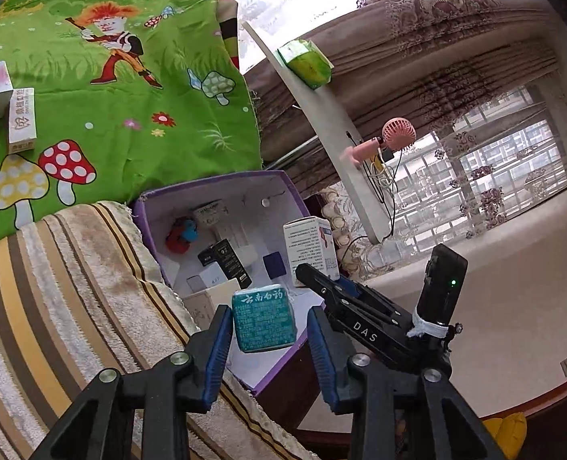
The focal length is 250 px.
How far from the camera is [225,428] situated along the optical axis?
10.6 cm

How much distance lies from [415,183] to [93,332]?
1.862 metres

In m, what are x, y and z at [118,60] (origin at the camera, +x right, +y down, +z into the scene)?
(-0.233, -0.258, 0.239)

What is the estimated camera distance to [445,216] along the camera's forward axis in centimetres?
147.3

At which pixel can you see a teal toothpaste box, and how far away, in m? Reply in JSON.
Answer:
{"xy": [263, 321], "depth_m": 0.107}

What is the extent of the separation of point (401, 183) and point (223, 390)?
181.7 centimetres

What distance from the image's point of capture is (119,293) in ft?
0.363

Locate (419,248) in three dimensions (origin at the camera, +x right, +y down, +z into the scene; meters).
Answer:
(0.996, 0.116, 1.612)

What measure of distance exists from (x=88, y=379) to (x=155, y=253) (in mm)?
143

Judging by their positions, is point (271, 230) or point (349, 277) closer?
point (271, 230)

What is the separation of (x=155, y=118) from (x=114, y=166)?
0.102 meters

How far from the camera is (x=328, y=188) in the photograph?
5.843 feet

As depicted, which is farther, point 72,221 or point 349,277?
point 349,277

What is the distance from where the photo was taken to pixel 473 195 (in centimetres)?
129.3

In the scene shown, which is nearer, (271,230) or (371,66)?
(271,230)

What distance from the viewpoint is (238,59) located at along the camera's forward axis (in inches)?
14.13

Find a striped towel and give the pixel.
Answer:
(51, 291)

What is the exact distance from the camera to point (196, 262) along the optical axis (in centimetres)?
35.8

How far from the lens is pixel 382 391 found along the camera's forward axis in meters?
0.059
